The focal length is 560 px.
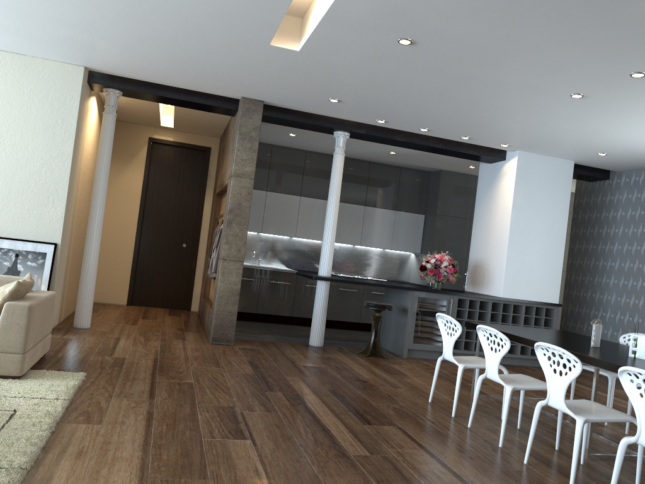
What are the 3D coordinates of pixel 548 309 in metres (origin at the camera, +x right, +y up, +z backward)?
(3.30, -0.99, -8.14)

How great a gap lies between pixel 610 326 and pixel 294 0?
651cm

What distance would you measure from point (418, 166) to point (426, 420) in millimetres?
6184

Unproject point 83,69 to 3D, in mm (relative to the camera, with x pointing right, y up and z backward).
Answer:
(-2687, 1936, -6278)

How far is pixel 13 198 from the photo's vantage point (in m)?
6.10

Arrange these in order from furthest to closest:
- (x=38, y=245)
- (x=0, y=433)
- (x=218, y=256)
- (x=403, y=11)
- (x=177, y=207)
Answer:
(x=177, y=207), (x=218, y=256), (x=38, y=245), (x=403, y=11), (x=0, y=433)

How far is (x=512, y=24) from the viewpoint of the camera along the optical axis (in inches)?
156

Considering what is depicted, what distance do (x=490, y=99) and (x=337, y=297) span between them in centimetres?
469

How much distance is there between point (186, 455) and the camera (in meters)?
3.14

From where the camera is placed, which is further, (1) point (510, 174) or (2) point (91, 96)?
(1) point (510, 174)

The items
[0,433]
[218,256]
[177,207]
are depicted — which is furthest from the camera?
[177,207]

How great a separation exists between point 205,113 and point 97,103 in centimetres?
142

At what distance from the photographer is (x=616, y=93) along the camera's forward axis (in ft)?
16.7

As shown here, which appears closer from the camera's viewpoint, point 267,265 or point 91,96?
point 91,96

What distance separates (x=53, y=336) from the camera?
6.00 m

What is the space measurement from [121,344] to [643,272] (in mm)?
6841

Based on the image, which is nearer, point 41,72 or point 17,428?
point 17,428

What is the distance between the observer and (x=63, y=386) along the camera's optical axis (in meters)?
4.14

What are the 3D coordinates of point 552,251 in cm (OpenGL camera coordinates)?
(326, -14, -794)

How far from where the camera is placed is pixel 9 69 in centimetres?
608

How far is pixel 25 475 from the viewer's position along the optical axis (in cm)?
264

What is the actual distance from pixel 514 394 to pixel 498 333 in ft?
7.23

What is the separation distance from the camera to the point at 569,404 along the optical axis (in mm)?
3663
